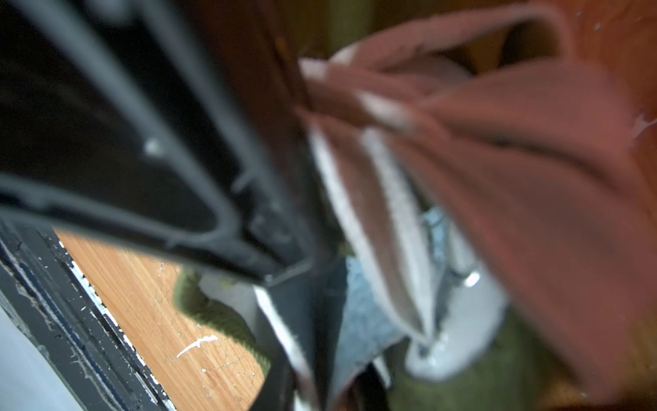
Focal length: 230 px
Along the camera's viewing axis, point <76, 357> is 9 inches out.
In this image, the depth of point <67, 239> is roughly 8 inches.
Measured from the camera, point <75, 258> is 8 inches away.
